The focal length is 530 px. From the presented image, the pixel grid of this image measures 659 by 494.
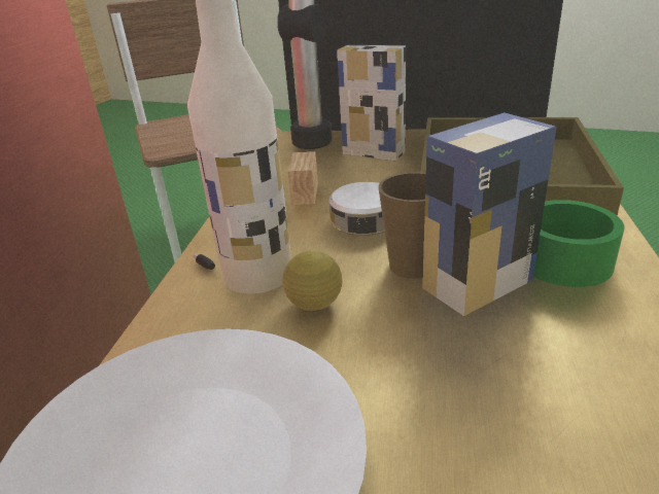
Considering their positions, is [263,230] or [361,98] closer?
[263,230]

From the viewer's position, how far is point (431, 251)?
0.492 metres

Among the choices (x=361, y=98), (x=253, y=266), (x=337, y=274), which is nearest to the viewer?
(x=337, y=274)

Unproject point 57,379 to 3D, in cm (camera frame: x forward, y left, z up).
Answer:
(93.1, 47.9, -23.3)

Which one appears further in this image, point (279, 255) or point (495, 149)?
point (279, 255)

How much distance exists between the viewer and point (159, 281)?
71.93 inches

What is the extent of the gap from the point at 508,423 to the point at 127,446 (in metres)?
0.272

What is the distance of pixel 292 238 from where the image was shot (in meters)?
0.631

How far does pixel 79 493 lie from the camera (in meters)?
0.347

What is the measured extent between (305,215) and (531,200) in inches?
11.75

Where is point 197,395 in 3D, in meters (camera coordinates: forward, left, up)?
(0.415, 0.104, -0.117)

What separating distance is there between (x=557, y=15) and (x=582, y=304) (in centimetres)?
72.7

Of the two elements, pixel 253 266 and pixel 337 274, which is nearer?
pixel 337 274

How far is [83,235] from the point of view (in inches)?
39.26

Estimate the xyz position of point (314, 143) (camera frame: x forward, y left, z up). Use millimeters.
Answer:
(881, 25, 172)

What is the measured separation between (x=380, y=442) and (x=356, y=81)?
0.564 m

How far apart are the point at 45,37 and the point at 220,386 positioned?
2.496 ft

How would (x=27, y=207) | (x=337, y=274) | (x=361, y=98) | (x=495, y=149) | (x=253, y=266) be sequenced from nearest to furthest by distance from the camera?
(x=495, y=149) < (x=337, y=274) < (x=253, y=266) < (x=361, y=98) < (x=27, y=207)

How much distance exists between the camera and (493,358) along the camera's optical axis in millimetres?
435

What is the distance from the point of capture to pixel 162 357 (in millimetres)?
439

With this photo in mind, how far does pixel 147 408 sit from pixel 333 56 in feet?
2.853

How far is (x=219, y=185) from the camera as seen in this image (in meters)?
0.480

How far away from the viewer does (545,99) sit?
107.1cm
